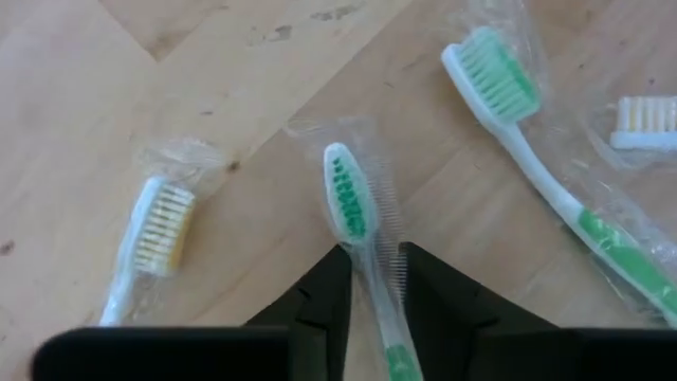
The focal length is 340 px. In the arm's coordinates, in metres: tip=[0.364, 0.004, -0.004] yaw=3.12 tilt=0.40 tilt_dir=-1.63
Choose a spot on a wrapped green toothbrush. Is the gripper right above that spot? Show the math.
Wrapped green toothbrush: pixel (365, 238)
Going straight down, the gripper lands at: (372, 253)
Gap right in the picture ≈ -0.003 m
Gap up in the picture ≈ 0.005 m
Picture right, in the arm's axes = (cos(yaw), sin(yaw)) = (cos(3.12), sin(3.12)) = (-1.000, 0.022)
Picture up, in the arm's axes = (-sin(yaw), cos(yaw)) = (-0.022, -1.000)
Move = gap right × picture right + gap up × picture up = -0.003 × (-1.000, 0.022) + 0.005 × (-0.022, -1.000) = (0.003, -0.005) m
Goal = tip + move = (0.364, 0.004) + (0.003, -0.005) = (0.367, -0.001) m
Distance to move = √(0.003² + (-0.005)²) = 0.006 m
Lined up (within 0.02 m)? 0.006 < 0.02, so yes
